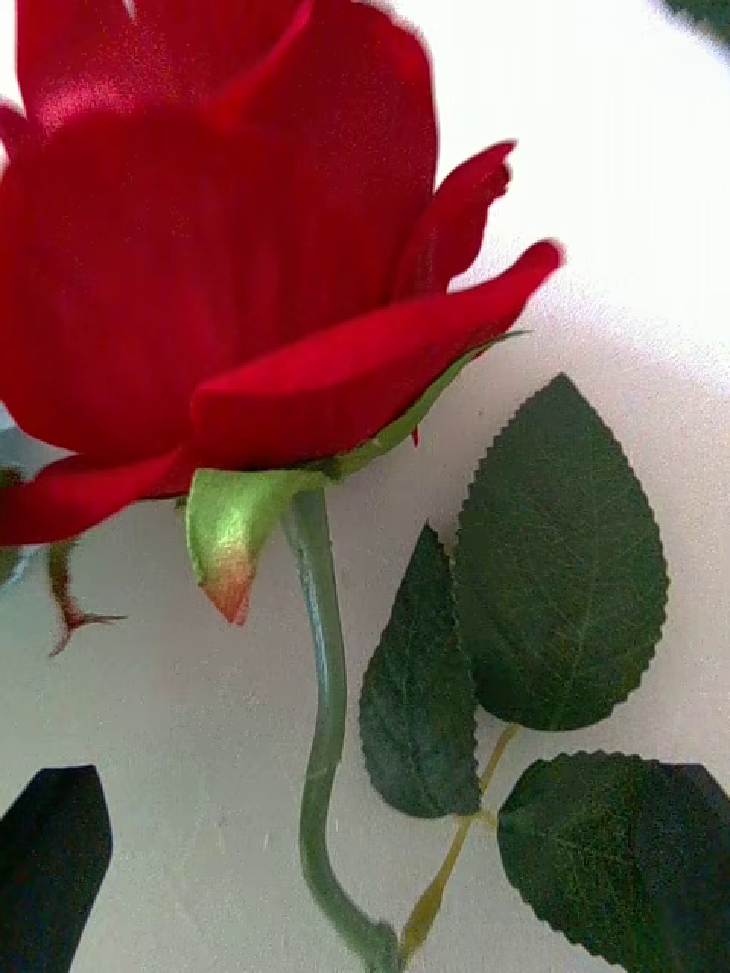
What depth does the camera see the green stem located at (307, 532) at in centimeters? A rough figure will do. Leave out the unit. 13
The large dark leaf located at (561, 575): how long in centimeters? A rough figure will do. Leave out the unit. 7
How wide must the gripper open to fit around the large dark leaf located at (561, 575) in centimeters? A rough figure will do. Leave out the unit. 4
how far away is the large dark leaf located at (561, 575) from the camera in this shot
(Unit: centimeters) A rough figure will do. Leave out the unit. 13
